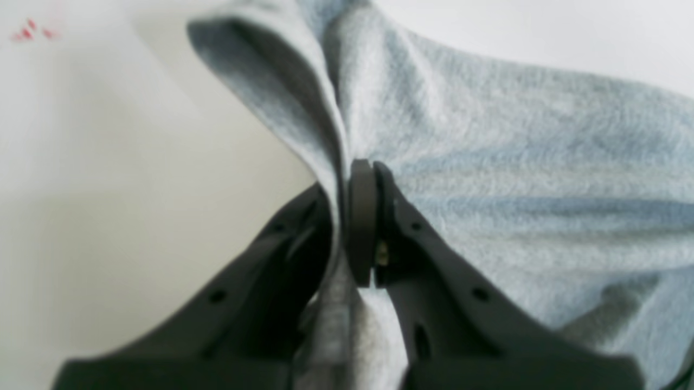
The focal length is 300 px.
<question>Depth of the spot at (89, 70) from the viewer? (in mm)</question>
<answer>The camera is 126 mm from the spot at (89, 70).</answer>
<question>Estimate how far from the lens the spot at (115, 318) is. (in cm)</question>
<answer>Depth: 12.7 cm.</answer>
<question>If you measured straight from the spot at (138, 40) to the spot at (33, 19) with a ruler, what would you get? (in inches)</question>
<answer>Just about 1.8 in.</answer>
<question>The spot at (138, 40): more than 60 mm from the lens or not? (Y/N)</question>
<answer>Y.</answer>
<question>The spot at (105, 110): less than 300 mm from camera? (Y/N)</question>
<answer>Y.</answer>
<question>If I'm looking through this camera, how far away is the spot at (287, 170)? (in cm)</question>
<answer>Depth: 13.6 cm.</answer>
